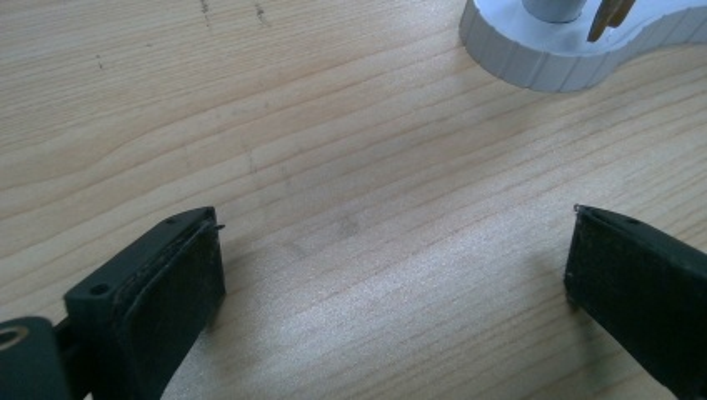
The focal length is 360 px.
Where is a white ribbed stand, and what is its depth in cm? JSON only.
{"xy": [536, 54], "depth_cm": 11.5}
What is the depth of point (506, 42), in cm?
11.8
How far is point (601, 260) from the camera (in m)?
0.07
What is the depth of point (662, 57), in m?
0.13
